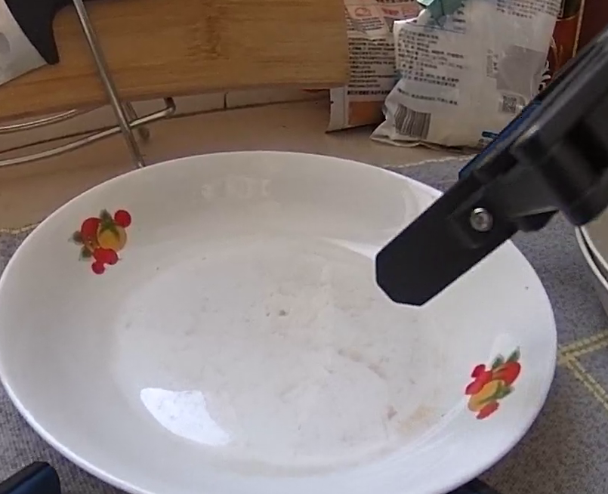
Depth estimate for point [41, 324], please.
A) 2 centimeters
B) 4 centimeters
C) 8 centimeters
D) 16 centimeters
D)
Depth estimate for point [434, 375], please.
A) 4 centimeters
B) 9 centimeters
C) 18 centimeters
C)
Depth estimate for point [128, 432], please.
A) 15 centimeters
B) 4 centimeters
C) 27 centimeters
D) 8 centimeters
A)
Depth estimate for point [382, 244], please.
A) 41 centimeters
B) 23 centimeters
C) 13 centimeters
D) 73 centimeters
B)
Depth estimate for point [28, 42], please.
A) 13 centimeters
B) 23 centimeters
B)
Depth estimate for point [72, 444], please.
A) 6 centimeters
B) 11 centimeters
B)
